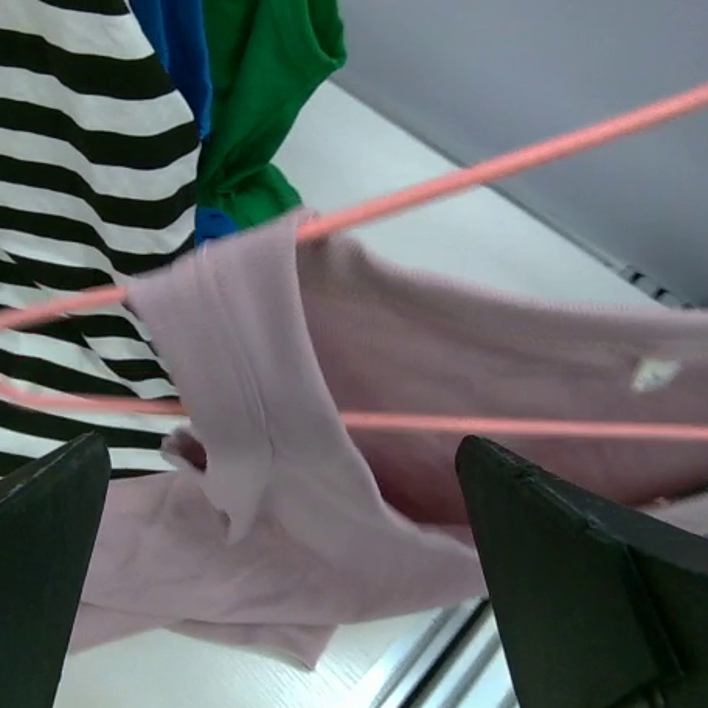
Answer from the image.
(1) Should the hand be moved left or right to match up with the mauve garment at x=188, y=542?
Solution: left
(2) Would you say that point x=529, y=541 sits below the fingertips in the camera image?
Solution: yes
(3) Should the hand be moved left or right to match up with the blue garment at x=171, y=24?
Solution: left
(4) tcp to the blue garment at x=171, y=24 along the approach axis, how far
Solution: approximately 292 millimetres
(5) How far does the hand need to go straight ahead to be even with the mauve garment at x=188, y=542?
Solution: approximately 108 millimetres
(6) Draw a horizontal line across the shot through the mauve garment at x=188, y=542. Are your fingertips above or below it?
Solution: above
